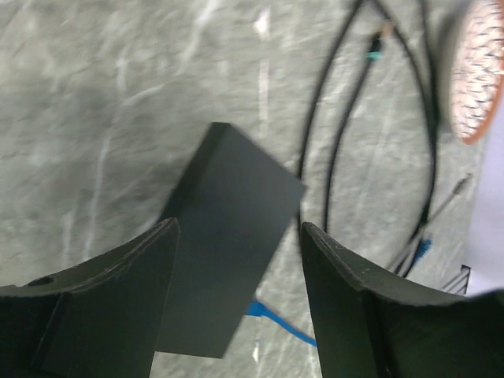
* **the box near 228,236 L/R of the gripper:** left
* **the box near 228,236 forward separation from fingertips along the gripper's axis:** 1.4 inches
